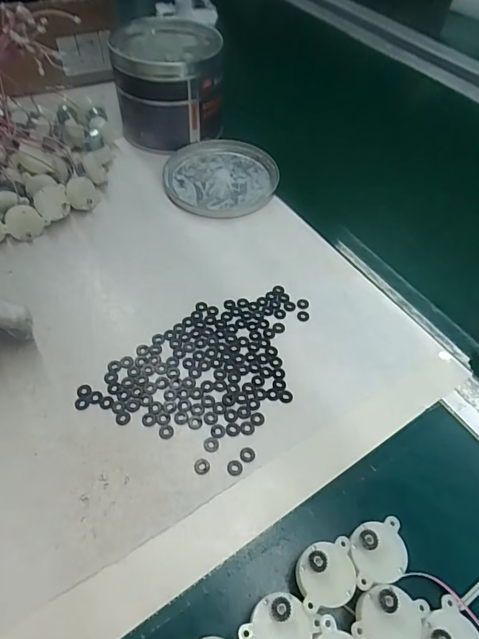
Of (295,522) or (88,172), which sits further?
(88,172)

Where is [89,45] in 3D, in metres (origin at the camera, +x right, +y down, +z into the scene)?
(-0.196, -0.358, 0.546)

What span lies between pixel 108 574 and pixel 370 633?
0.152m

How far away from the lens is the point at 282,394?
12.81 inches

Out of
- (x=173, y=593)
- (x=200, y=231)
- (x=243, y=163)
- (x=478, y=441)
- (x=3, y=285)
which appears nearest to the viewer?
(x=173, y=593)

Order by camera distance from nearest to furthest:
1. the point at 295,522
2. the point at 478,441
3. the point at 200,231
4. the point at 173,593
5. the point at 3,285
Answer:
the point at 173,593
the point at 295,522
the point at 478,441
the point at 3,285
the point at 200,231

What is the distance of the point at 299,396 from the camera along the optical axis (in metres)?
0.325

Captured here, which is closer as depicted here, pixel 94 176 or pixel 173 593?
pixel 173 593

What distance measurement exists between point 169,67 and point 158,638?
49.0 cm

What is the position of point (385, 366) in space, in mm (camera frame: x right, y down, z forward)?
(122, 39, 347)

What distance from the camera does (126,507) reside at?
0.885ft

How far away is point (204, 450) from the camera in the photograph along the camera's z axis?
295 mm

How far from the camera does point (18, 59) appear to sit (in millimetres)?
380

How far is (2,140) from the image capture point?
0.410 m

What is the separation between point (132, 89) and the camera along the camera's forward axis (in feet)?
1.515

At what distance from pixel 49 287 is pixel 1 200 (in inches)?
3.97

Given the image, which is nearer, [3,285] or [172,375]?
[172,375]

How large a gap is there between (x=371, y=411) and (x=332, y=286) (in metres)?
0.127

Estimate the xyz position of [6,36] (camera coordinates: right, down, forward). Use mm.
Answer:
(-207, -251, 369)

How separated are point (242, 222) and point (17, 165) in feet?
0.763

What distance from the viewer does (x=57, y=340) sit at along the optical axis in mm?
346

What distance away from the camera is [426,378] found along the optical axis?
1.116 ft

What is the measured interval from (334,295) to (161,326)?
16.1cm
